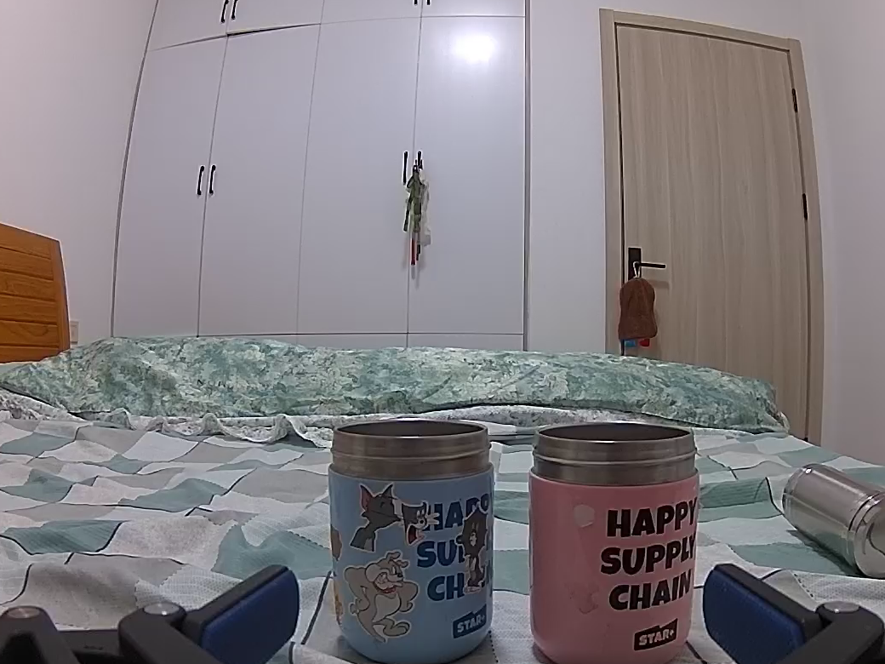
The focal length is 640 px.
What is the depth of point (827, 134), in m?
2.265
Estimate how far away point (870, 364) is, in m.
2.105
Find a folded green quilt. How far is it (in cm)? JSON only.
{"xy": [378, 377], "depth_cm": 121.4}
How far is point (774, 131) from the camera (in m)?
2.333
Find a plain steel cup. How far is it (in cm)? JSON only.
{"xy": [853, 530], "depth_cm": 39.4}
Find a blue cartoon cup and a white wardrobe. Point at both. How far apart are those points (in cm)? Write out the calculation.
Blue cartoon cup: pixel (410, 541), depth ≈ 27.7 cm
White wardrobe: pixel (327, 142), depth ≈ 227.7 cm
Difference across the image ≈ 130.1 cm
Depth difference = 227.7 - 27.7 = 200.0 cm
Total distance = sqrt(difference across the image^2 + depth difference^2) = sqrt(130.1^2 + 200.0^2) = 238.6 cm
